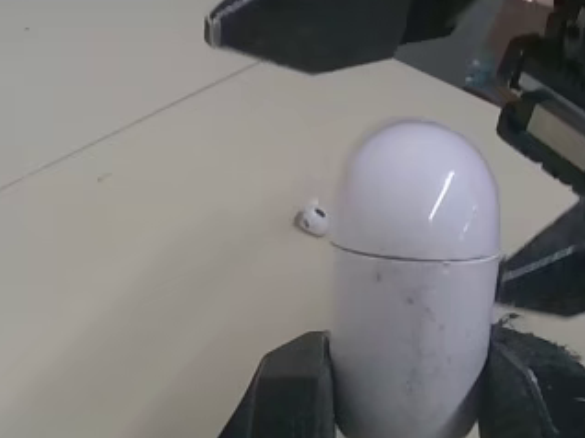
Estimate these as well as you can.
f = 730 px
[request] How much distance separates the camera from pixel (407, 188)?
1. 3 centimetres
2. 4 centimetres
3. 8 centimetres
[reply] 3. 8 centimetres
[request] Does pixel (578, 271) lie farther from the camera than pixel (525, 416)?
1. Yes
2. No
[reply] 1. Yes
[request] Could you estimate how far pixel (460, 391) is from the camera?
1. 2 centimetres
2. 4 centimetres
3. 5 centimetres
4. 8 centimetres
[reply] 4. 8 centimetres
[request] What's the camera depth reading for pixel (412, 232)?
1. 8 centimetres
2. 5 centimetres
[reply] 1. 8 centimetres
[request] Pixel (390, 302) — depth?
1. 5 centimetres
2. 14 centimetres
3. 8 centimetres
4. 3 centimetres
[reply] 3. 8 centimetres
